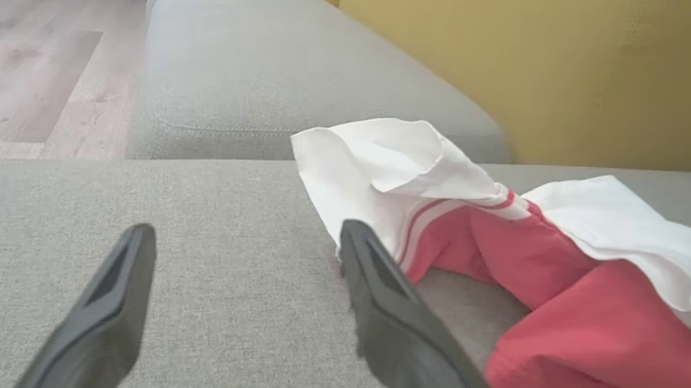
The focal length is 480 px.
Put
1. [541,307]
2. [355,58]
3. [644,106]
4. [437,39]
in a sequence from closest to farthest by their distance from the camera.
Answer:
[541,307] → [644,106] → [355,58] → [437,39]

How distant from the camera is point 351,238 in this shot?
0.099 m

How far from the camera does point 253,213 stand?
0.367 metres

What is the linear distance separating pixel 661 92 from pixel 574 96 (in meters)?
0.099

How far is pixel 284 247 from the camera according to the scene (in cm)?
33.4

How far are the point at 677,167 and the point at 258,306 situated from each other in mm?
743

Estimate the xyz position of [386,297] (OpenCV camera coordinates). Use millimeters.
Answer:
(7, 18, 83)

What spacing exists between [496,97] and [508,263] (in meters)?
0.617

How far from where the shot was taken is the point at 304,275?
312 mm

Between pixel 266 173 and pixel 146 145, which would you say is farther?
pixel 146 145

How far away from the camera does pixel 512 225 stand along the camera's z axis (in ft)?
0.948

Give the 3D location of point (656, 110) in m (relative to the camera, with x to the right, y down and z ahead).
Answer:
(0.409, -0.112, 0.720)

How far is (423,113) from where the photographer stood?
2.389 feet

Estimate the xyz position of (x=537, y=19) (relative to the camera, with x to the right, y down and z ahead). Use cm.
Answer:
(28.4, -26.4, 78.6)

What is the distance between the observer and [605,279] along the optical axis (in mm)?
257

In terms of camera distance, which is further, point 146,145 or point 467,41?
point 467,41

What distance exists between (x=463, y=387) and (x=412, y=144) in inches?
9.04

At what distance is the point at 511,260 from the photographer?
0.294m

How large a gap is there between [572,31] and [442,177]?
21.96 inches

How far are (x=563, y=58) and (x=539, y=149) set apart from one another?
0.134 metres

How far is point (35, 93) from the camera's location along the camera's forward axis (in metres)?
1.372

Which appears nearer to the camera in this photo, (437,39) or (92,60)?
(437,39)

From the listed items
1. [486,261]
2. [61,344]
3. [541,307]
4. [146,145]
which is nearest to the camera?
[61,344]
